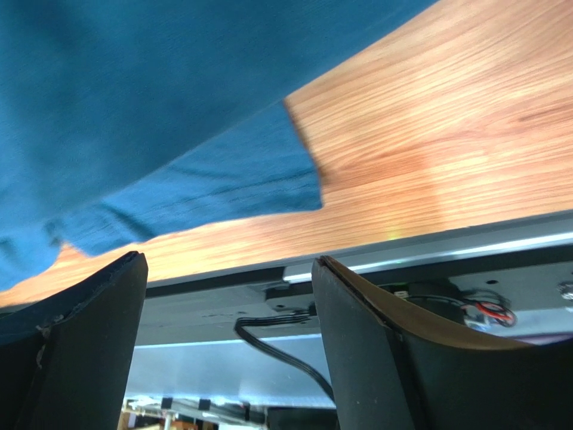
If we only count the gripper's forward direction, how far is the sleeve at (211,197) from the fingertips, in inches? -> About 2.1 inches
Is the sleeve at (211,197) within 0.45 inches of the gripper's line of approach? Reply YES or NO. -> NO
